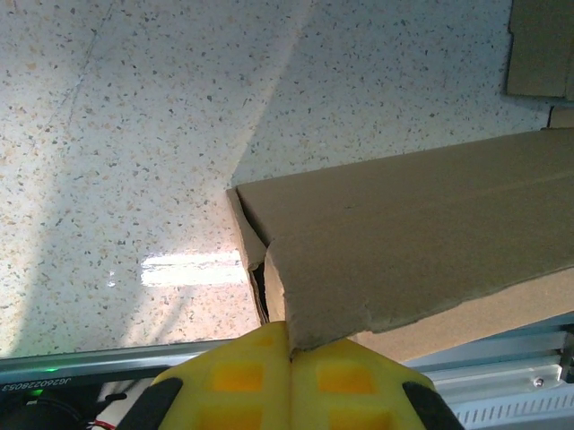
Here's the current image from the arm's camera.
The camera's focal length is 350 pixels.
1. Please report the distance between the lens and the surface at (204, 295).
Its depth is about 278 mm.
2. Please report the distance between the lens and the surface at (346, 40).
Its depth is about 254 mm.
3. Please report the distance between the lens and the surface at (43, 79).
Its depth is about 220 mm.
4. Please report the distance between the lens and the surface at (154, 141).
Its depth is about 242 mm.
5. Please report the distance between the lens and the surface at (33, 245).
Its depth is about 242 mm.
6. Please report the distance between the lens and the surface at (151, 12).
Its depth is about 224 mm.
